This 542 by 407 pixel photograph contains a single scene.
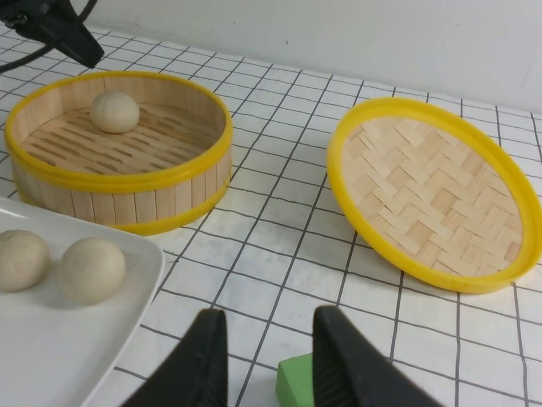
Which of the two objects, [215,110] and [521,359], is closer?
[521,359]

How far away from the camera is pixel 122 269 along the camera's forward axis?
0.391 m

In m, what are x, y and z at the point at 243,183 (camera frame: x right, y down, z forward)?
(-0.030, -0.022, 0.551)

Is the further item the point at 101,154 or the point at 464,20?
the point at 464,20

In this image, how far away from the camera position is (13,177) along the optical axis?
49.2cm

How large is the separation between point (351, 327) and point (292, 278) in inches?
13.54

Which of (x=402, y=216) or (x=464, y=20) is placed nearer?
(x=402, y=216)

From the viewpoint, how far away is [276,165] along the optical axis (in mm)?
583

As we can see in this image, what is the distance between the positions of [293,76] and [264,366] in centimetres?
50.5

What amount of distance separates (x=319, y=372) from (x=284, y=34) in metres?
0.719

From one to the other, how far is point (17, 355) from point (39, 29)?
0.276 metres

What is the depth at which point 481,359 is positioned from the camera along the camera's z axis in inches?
15.53

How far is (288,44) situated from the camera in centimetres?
77.3

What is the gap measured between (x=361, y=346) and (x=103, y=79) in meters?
0.549

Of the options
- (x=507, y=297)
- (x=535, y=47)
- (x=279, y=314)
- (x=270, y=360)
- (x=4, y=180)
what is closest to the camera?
(x=270, y=360)

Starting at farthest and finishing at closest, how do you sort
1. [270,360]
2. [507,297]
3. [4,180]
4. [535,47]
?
[535,47]
[4,180]
[507,297]
[270,360]

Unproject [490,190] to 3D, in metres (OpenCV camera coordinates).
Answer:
(0.220, -0.013, 0.527)

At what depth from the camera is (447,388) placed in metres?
0.371

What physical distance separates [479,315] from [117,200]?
0.320 metres

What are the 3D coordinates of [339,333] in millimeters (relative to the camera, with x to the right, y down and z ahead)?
(13, 25, 101)

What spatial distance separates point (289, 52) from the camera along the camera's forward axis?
2.563 feet

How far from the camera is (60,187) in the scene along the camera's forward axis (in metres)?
0.441

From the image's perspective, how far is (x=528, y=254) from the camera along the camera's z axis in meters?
0.480
